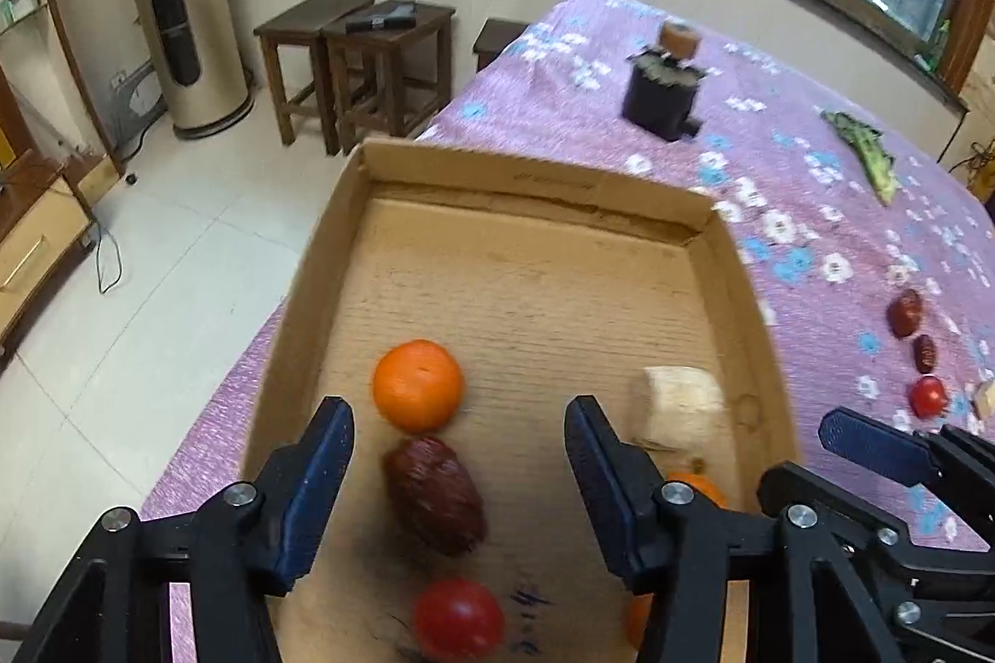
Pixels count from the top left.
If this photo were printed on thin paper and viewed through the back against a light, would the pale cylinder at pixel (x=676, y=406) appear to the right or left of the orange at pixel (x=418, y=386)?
left
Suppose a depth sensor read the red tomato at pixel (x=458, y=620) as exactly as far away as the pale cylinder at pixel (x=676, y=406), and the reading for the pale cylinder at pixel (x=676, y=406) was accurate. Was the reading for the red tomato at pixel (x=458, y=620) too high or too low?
too high
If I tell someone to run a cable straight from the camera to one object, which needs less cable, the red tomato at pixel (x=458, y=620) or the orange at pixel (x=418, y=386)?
the red tomato
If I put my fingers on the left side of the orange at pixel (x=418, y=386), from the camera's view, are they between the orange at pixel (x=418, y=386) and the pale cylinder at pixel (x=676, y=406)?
no
